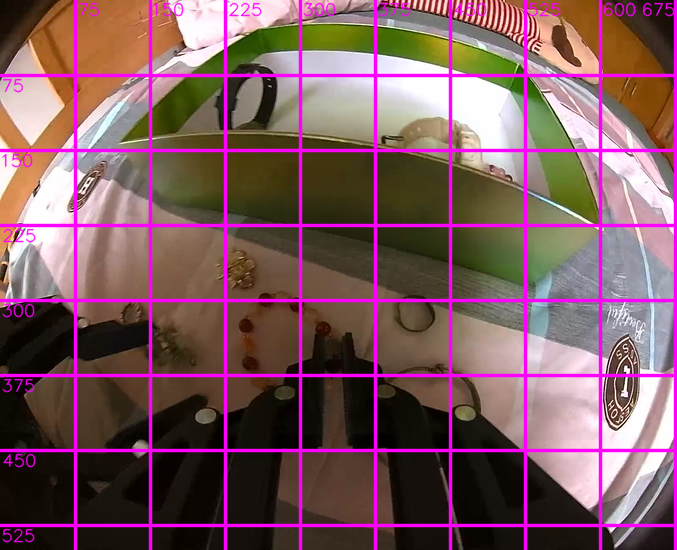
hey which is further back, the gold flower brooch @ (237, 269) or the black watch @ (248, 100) It would be the black watch.
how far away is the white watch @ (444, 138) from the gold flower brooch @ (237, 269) roughly 16.5 cm
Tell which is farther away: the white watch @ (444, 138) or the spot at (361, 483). That's the white watch @ (444, 138).
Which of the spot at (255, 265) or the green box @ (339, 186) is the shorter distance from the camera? Looks like the green box @ (339, 186).
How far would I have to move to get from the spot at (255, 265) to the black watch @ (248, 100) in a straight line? Estimated: 20.1 cm.
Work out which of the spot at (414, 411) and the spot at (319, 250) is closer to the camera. Should be the spot at (414, 411).
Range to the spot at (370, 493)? Estimated at 9.9 cm.
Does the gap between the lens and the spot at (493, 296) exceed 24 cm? no
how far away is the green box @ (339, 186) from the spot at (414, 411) Straight line: 9.4 cm.
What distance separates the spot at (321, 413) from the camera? I'd say 7.3 cm.
